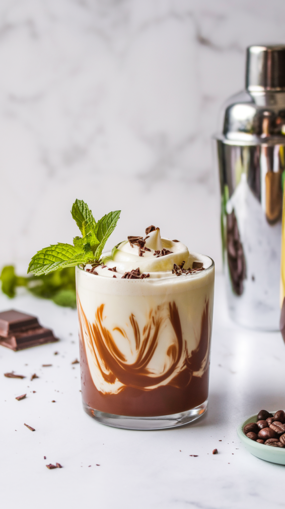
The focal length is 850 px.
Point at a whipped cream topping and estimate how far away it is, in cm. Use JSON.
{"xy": [146, 256], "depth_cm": 50.1}
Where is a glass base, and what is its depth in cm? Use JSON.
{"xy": [147, 420], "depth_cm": 49.9}
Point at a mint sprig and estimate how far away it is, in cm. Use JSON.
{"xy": [81, 244], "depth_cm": 52.5}
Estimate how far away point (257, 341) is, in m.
0.674
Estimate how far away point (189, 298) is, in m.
0.490
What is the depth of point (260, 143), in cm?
66.6
